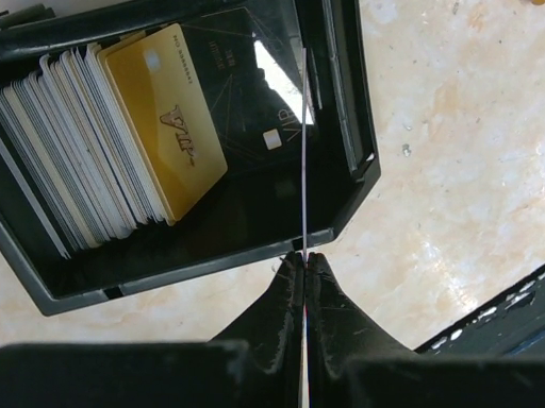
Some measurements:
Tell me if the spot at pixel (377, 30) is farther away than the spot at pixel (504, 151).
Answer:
No.
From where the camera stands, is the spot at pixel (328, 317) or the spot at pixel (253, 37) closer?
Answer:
spot at pixel (328, 317)
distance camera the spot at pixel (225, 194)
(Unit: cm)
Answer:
26
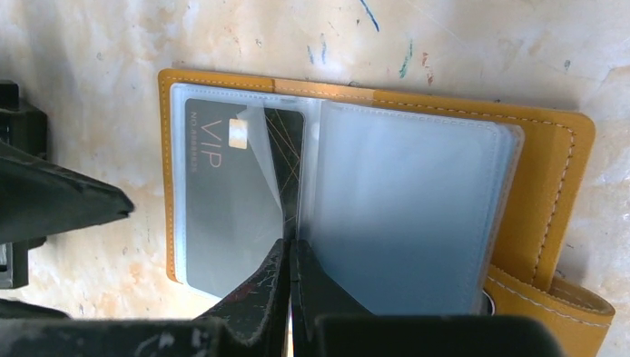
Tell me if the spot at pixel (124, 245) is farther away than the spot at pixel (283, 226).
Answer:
Yes.
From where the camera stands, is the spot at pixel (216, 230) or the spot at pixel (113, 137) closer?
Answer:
spot at pixel (216, 230)
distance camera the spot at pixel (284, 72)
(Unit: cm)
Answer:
15
